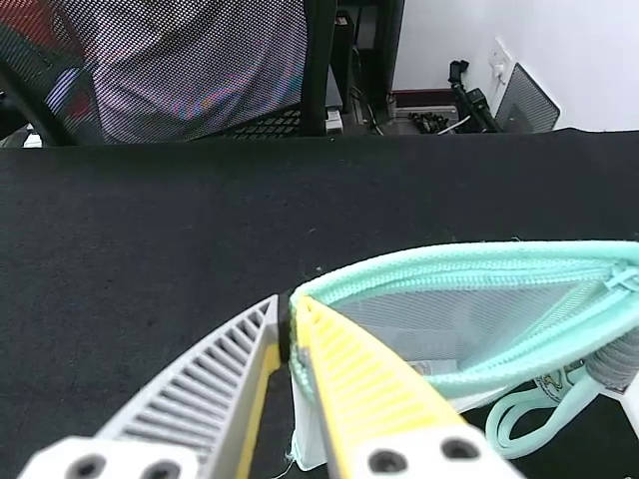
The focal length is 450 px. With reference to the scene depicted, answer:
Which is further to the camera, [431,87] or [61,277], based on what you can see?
[431,87]

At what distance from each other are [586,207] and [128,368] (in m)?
0.410

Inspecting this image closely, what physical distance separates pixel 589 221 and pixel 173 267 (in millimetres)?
371

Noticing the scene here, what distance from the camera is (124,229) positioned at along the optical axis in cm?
41.7

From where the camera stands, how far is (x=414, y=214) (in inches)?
16.14

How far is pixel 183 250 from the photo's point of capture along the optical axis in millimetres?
394

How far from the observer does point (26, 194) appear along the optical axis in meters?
0.457

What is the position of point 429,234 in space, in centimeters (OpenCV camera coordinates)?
(10.0, -0.5, 40.1)

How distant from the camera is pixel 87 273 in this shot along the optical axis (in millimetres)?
392

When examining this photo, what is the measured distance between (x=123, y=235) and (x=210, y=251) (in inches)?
3.43

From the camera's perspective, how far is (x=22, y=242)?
1.376ft

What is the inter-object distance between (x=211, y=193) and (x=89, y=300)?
5.58 inches

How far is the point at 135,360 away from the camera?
33.7 cm

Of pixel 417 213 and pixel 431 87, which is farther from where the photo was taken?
pixel 431 87

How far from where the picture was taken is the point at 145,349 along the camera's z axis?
343mm

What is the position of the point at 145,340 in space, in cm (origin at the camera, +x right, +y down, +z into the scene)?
(-13.2, 7.8, 34.8)

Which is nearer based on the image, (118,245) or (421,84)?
(118,245)
